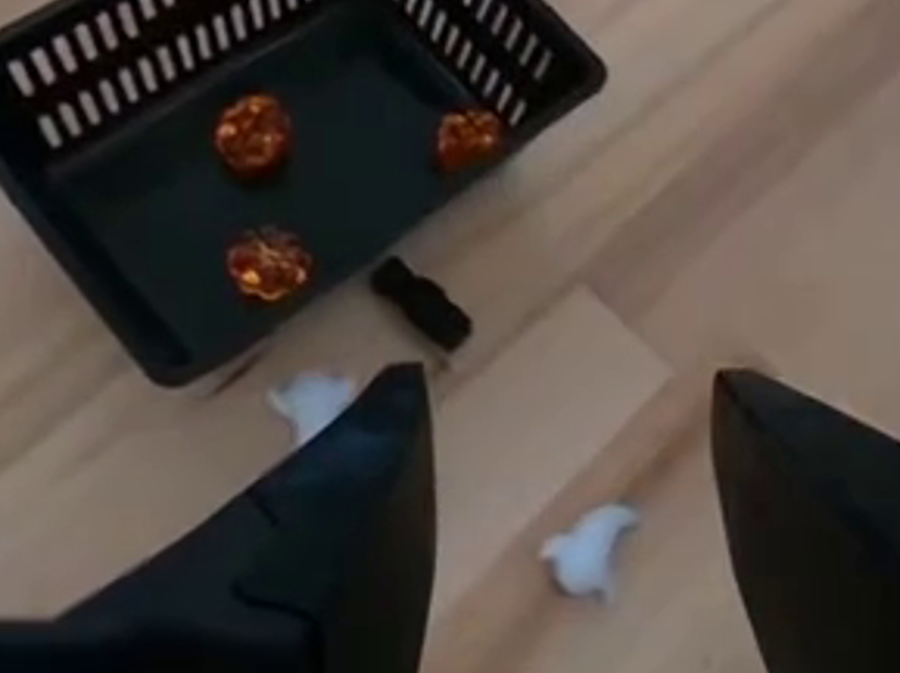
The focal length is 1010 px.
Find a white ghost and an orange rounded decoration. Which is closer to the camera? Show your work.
White ghost: at (577, 549), depth ≈ 28.7 cm
Orange rounded decoration: at (253, 132), depth ≈ 32.0 cm
Depths: 28.7 < 32.0
Answer: white ghost
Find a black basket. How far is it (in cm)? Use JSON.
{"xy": [334, 1], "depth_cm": 35.4}
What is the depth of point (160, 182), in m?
0.320
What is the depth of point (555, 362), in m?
0.320
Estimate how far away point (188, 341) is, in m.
0.301
